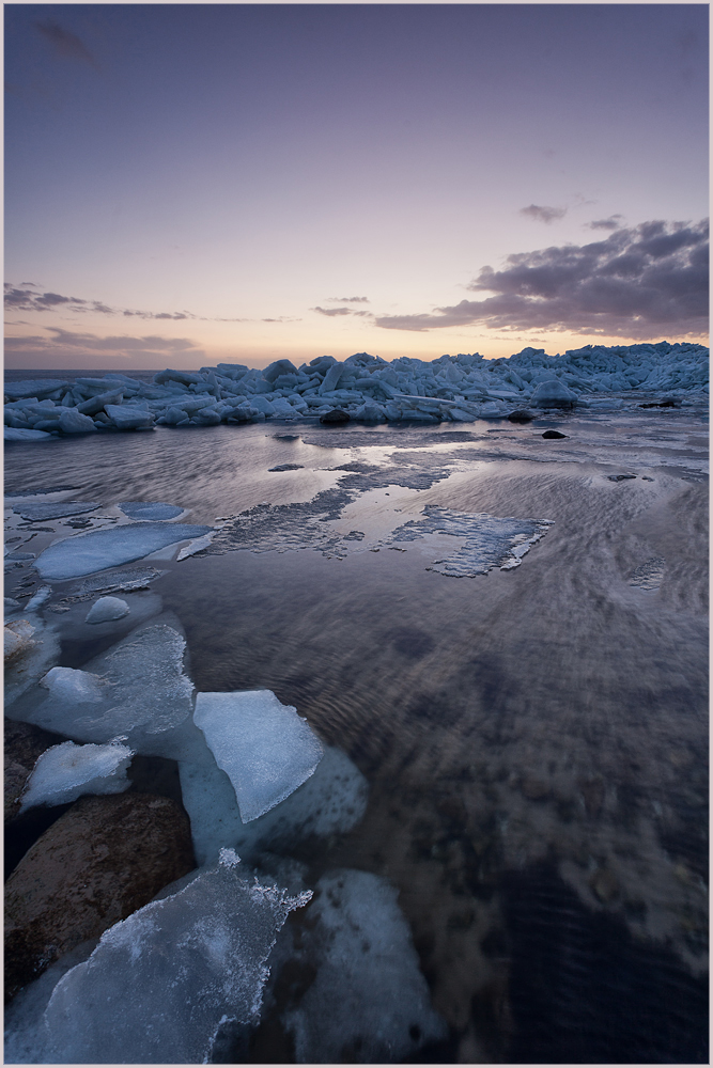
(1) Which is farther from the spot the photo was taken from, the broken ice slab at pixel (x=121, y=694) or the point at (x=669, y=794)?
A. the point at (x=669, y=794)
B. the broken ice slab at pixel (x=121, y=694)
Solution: B. the broken ice slab at pixel (x=121, y=694)
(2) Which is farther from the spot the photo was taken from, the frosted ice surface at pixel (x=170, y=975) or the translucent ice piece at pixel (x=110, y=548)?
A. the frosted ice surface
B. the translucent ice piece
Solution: B. the translucent ice piece
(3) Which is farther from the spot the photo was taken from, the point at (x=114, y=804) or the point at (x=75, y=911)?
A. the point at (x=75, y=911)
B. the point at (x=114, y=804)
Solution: B. the point at (x=114, y=804)
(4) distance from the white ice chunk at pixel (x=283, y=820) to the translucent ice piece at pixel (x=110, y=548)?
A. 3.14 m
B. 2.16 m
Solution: B. 2.16 m
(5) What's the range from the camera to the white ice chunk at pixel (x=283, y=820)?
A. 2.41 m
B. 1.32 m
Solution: B. 1.32 m
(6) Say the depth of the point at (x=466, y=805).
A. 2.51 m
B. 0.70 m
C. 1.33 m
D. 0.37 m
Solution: C. 1.33 m
